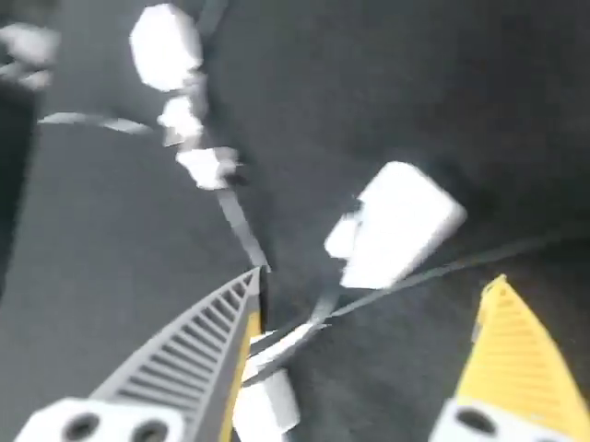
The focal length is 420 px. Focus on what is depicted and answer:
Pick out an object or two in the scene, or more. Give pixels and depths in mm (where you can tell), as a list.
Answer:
- white block [397, 226]: 186 mm
- cable [242, 231]

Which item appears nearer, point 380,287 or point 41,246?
point 380,287

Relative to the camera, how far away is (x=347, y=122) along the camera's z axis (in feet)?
0.733

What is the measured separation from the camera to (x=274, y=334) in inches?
9.27

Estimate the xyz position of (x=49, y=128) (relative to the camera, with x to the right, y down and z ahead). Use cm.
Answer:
(-24.4, -9.1, 43.6)

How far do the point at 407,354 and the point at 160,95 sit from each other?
0.255m

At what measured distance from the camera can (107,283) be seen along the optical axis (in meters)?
0.341

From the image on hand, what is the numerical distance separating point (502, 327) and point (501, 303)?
0.034ft

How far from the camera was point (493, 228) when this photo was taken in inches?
6.90

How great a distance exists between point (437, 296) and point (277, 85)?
153mm

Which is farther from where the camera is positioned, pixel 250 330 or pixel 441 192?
pixel 441 192

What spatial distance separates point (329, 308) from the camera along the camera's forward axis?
21.6 centimetres

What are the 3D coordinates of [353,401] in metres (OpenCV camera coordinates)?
(0.033, 0.090, 0.203)

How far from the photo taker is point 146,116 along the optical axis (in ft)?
1.095

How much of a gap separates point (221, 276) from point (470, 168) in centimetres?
15.7

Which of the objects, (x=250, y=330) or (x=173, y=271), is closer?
(x=250, y=330)

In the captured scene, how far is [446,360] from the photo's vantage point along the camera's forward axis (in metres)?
0.180

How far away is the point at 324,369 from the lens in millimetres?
214
